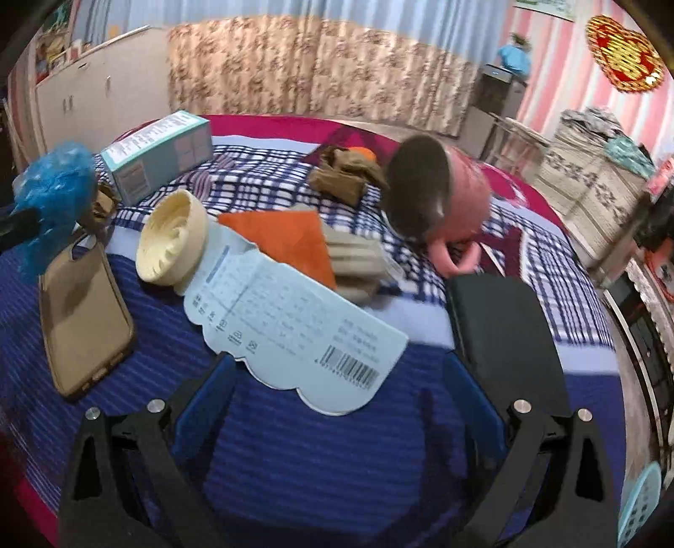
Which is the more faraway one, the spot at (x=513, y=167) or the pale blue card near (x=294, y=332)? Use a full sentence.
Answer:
Comparing the pale blue card near (x=294, y=332) and the spot at (x=513, y=167), the more distant object is the spot at (x=513, y=167).
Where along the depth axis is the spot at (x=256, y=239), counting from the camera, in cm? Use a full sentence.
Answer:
In this image, the depth of the spot at (x=256, y=239) is roughly 13.5 cm.
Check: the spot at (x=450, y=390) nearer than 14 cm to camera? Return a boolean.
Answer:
true
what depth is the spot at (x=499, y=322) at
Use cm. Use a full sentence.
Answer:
The estimated depth of the spot at (x=499, y=322) from the camera is 13.8 cm.
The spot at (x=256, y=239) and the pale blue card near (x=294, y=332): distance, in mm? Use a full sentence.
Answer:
Measured in 3D, the distance from the spot at (x=256, y=239) to the pale blue card near (x=294, y=332) is 55 mm.
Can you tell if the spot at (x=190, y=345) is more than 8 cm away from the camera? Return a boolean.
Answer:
true
